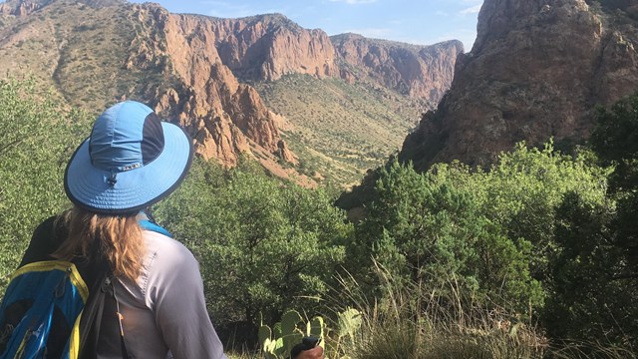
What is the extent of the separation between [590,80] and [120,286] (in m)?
57.1

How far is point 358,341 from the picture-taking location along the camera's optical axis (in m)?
3.83

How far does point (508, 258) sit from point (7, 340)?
1460cm

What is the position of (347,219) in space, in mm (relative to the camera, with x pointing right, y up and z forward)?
(2505, -3560, 38406)

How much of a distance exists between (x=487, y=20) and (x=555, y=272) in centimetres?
6652

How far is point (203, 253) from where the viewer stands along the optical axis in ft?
69.0

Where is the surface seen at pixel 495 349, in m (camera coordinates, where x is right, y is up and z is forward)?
(1.22, -1.18, 3.01)

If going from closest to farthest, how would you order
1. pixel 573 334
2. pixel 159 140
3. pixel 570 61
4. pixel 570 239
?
pixel 159 140
pixel 573 334
pixel 570 239
pixel 570 61

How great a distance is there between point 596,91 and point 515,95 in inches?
313

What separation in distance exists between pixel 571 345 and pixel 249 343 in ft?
61.6

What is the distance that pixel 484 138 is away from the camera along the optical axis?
47062mm

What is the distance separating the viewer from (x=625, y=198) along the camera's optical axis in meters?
10.3

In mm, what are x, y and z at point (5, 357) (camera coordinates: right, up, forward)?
(-1157, -657, 1607)

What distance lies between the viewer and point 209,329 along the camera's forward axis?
1.71 metres

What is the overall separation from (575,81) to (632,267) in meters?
47.0

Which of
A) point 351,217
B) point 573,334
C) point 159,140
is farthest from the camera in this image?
point 351,217

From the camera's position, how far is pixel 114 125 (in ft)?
5.99

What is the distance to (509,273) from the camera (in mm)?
13227

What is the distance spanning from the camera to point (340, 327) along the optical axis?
3.93 meters

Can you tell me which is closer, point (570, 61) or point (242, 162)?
point (570, 61)

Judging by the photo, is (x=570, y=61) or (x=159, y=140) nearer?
(x=159, y=140)

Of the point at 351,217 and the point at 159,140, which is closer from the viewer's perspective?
the point at 159,140

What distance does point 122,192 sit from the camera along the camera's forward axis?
70.3 inches
